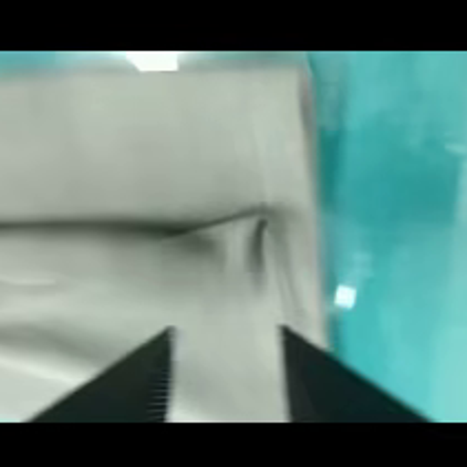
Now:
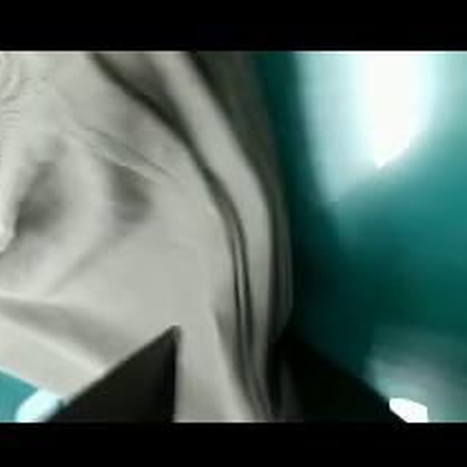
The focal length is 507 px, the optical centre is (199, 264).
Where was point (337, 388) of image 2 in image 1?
on the gripper
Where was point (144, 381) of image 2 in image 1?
on the gripper
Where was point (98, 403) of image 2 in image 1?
on the gripper
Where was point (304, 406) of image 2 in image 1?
on the gripper
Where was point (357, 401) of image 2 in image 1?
on the gripper
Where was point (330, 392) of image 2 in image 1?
on the gripper
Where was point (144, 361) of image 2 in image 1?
on the gripper
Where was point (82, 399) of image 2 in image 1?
on the gripper
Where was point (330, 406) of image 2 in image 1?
on the gripper
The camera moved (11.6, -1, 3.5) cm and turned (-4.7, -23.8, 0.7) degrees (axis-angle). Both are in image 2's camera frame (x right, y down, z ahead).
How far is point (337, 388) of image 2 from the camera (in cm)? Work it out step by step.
Match in image 1: it moves with the camera, so can't triangulate
Depth by eye: about 11.8 cm
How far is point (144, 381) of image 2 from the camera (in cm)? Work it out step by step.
Match in image 1: it moves with the camera, so can't triangulate
Depth by eye: about 12.5 cm
